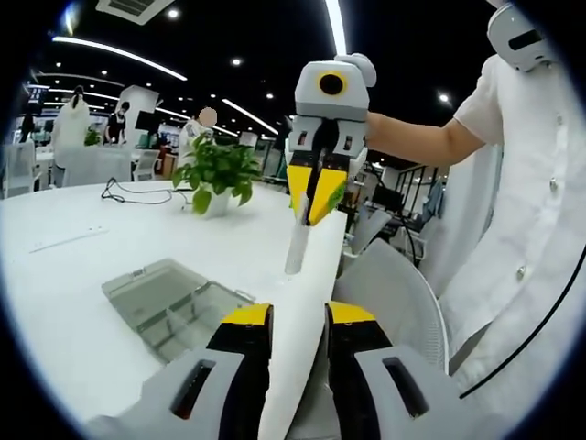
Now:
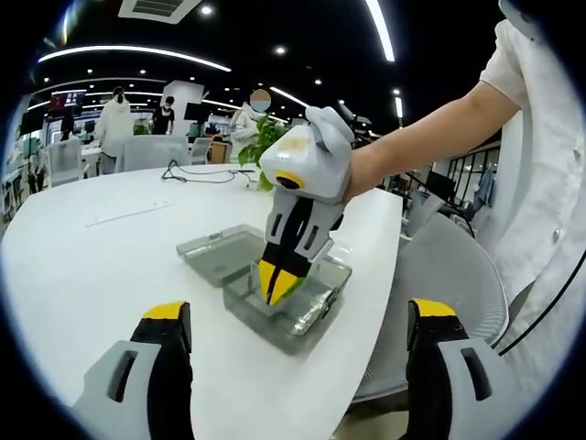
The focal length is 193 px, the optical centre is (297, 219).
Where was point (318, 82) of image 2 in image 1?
[270, 96]
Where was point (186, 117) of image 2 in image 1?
[137, 127]
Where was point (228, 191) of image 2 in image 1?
[163, 214]
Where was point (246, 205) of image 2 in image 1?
[177, 232]
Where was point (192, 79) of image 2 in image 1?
[149, 85]
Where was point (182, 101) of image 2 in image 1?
[136, 108]
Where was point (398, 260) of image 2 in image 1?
[335, 289]
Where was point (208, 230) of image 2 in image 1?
[134, 264]
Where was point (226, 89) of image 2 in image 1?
[180, 98]
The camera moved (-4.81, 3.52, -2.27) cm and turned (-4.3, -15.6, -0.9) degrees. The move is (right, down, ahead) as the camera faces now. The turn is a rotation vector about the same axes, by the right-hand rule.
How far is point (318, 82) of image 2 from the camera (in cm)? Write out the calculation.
In image 1: (270, 96)
Lens distortion: too large to triangulate
Depth by eye ≈ 377.4 cm
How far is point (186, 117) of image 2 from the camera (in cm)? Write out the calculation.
In image 1: (137, 127)
Lens distortion: too large to triangulate
Depth by eye ≈ 280.5 cm
